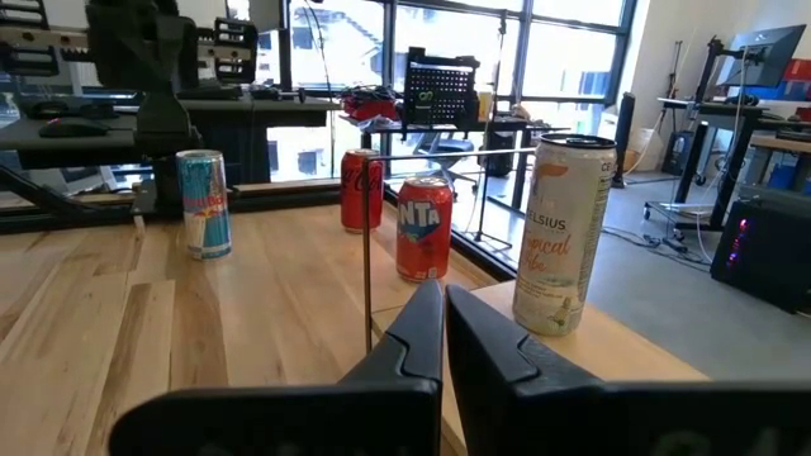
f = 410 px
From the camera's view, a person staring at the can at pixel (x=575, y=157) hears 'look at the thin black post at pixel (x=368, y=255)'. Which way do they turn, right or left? left
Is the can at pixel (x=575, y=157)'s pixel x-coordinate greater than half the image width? yes
